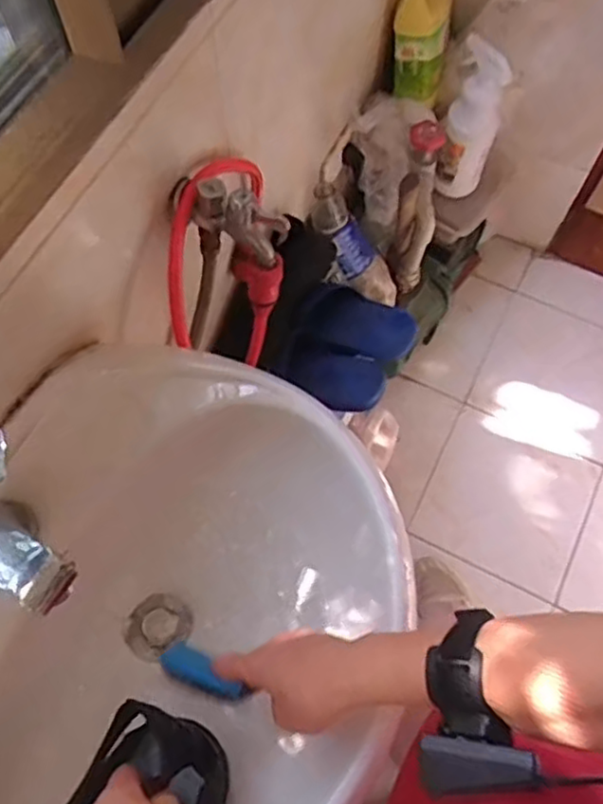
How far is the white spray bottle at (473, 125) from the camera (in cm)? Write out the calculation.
Edge pixels: (487, 41), (444, 197)
Real size parallel to the image plane ≈ 26.2 cm
Size in pixels = sqrt((487 - 444)^2 + (197 - 41)^2) = 162 px
Focal length ≈ 690 px
Distance = focal length * real size / size in pixels = 690 * 26.2 / 162 = 111.6 cm
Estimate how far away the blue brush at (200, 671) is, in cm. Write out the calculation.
Edge pixels: (164, 650), (247, 697)
Real size parallel to the image plane ≈ 7.6 cm
Size in pixels = sqrt((247 - 164)^2 + (697 - 650)^2) = 95 px
Distance = focal length * real size / size in pixels = 690 * 7.6 / 95 = 55.2 cm
